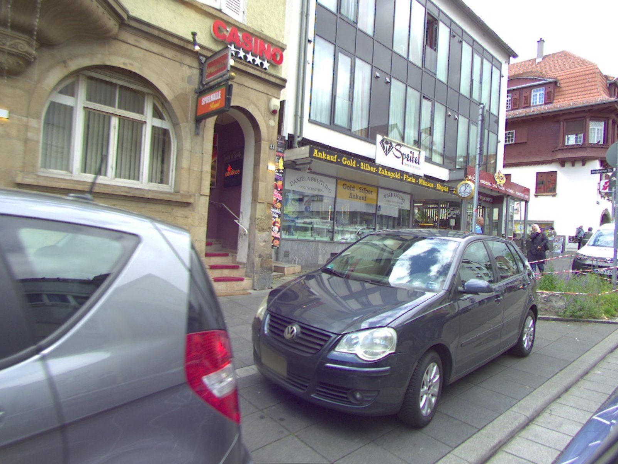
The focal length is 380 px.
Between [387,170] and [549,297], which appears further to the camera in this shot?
[387,170]

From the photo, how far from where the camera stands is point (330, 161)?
11.1 m

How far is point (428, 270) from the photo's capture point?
15.7ft

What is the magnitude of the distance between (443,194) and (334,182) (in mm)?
5938

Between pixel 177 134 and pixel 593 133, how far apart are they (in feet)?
95.8

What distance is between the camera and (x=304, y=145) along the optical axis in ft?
34.9

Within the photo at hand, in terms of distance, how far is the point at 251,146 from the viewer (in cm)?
778

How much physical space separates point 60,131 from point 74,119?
1.62 ft

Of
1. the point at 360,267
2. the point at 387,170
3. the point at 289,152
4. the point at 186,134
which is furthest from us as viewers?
the point at 387,170

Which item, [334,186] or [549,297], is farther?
[334,186]

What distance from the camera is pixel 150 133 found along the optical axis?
20.7 ft

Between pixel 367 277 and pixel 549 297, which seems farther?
pixel 549 297

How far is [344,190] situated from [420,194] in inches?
201

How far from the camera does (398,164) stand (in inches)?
535

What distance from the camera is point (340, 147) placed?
41.3ft

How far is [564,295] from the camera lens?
6.78m

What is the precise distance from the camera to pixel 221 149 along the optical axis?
893 cm

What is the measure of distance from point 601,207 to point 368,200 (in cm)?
2024

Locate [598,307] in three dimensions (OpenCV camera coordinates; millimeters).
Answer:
(5189, 1292, 7055)

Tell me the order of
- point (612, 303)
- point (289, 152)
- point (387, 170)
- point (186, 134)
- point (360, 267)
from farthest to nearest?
point (387, 170) > point (289, 152) > point (612, 303) > point (186, 134) > point (360, 267)

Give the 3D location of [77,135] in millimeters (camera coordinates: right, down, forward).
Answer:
(-3452, -1380, 5601)

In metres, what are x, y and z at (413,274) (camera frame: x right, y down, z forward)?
(1.30, 0.50, 4.82)

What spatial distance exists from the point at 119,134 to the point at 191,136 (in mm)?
1205
